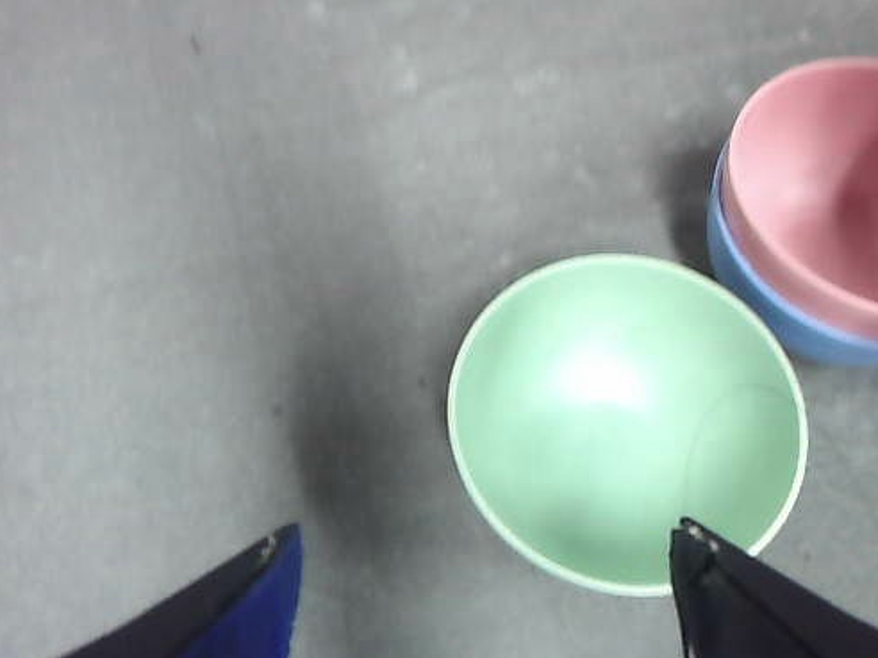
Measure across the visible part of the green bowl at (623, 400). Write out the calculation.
Physical size ≈ 15.0 cm
Edges: (469, 494), (781, 348)
Size in the image = √((781 - 469)² + (494 - 348)²) = 344 px
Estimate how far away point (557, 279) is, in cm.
36.9
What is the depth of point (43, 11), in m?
0.517
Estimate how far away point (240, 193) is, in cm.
46.7
